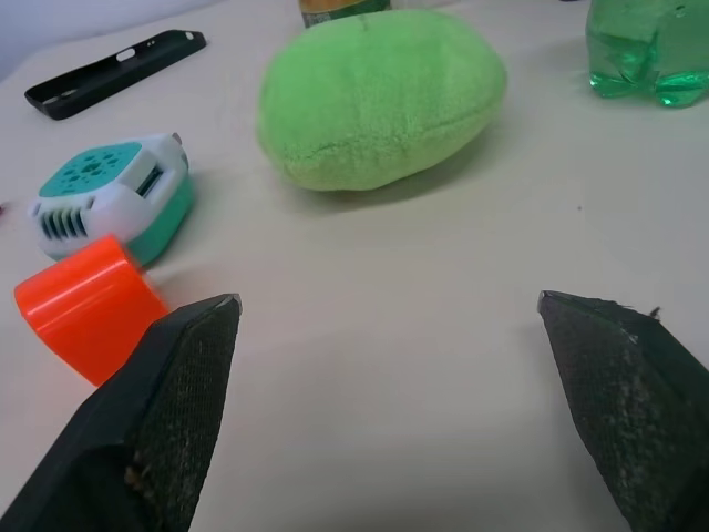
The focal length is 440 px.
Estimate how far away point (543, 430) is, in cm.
10.2
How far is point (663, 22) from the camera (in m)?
0.174
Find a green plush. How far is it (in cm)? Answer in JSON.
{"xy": [382, 95], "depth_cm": 16.2}
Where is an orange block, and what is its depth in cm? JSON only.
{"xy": [83, 314], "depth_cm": 13.8}
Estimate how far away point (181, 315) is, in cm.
8.1
